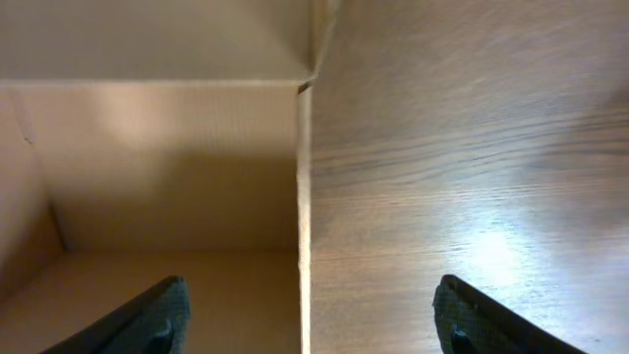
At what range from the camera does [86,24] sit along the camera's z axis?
4.51 inches

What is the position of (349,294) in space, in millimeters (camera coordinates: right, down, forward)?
(28, 98, 268)

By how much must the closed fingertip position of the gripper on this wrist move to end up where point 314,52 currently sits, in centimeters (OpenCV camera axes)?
(0.0, -7.8, 1.7)

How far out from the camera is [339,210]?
0.776 feet

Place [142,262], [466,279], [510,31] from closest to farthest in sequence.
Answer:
[510,31], [142,262], [466,279]

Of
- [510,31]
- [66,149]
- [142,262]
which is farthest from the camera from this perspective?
[142,262]

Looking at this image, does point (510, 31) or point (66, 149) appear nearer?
point (510, 31)

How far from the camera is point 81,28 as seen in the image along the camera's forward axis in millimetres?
114

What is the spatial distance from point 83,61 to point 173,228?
0.155 meters

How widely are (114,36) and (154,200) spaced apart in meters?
0.144

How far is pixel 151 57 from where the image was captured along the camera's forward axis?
0.112 meters

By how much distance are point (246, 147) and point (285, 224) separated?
65 mm

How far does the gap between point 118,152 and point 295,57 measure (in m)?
0.170

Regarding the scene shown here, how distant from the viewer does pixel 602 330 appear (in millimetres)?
286

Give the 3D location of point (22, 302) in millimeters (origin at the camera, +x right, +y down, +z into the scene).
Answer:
(-184, 78, 198)

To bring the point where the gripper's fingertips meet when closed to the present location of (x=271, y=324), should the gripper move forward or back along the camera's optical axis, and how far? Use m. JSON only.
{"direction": "forward", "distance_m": 0.093}

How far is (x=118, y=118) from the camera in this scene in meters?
0.210

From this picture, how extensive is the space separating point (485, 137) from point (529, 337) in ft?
0.597

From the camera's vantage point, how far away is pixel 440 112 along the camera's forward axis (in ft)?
0.683

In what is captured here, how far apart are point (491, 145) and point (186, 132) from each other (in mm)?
208

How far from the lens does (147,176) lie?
226 millimetres

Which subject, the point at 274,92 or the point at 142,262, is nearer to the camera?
the point at 274,92

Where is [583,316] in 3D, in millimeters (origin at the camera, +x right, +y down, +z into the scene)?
(236, 122, 279)

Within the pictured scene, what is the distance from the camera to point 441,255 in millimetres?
253

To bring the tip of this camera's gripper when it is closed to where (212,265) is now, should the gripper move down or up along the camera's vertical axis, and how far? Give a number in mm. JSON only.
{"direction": "down", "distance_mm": 32}

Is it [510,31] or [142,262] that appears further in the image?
[142,262]

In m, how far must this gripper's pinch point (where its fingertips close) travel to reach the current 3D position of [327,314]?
0.201
